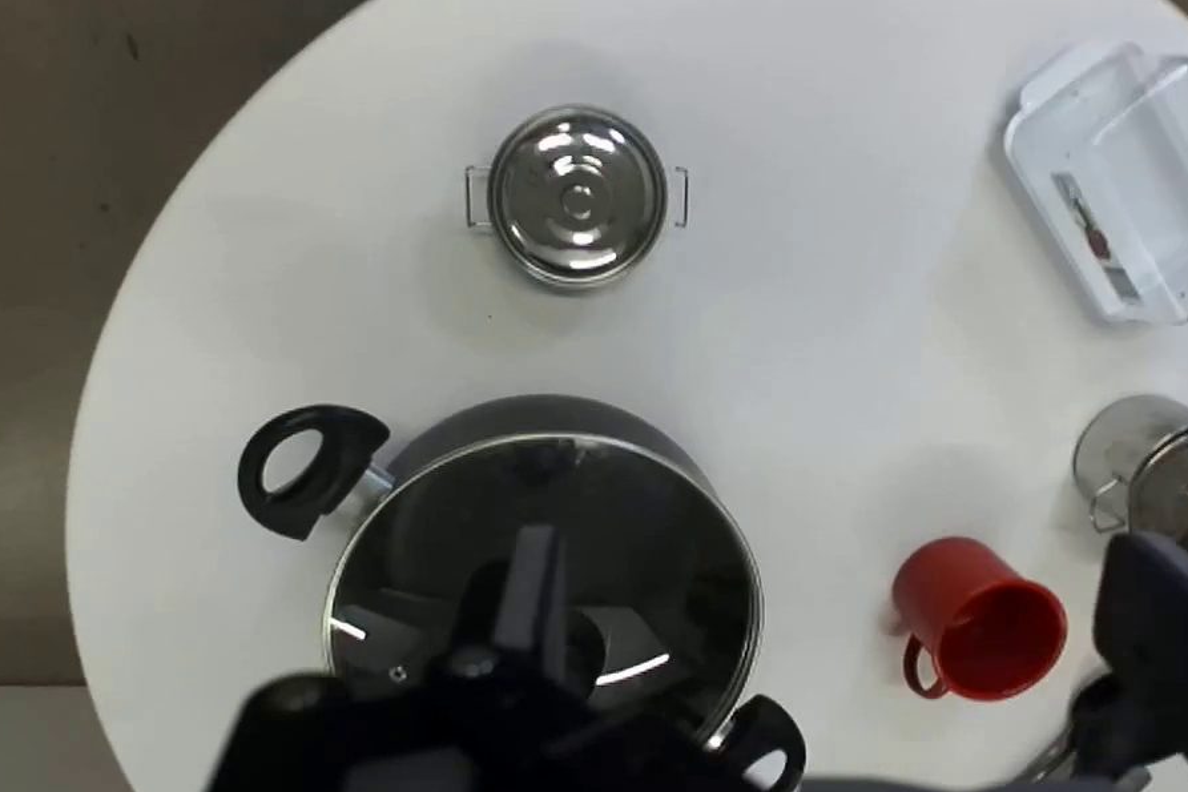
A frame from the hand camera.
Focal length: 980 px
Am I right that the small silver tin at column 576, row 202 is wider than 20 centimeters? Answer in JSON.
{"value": false}
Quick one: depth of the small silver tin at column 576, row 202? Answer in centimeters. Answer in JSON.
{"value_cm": 55.0}
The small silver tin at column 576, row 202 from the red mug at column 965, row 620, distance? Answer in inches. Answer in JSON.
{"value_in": 14.9}
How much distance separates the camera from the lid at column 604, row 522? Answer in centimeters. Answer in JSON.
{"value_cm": 60.9}
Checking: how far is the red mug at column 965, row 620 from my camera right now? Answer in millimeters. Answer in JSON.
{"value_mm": 665}
